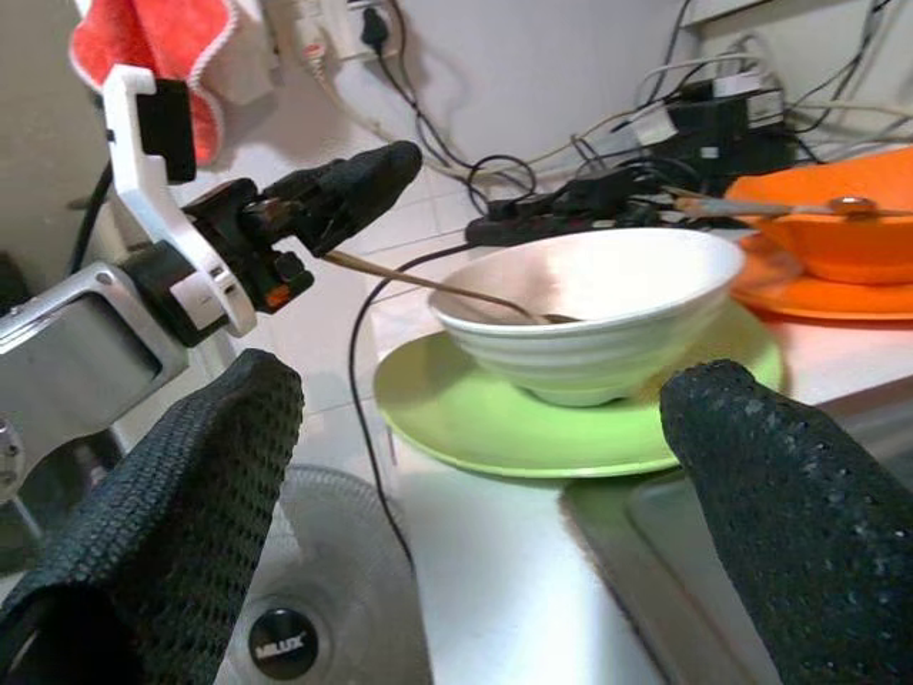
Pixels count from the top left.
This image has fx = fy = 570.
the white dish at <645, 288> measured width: 4.7 in
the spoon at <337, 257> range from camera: 10.7 in
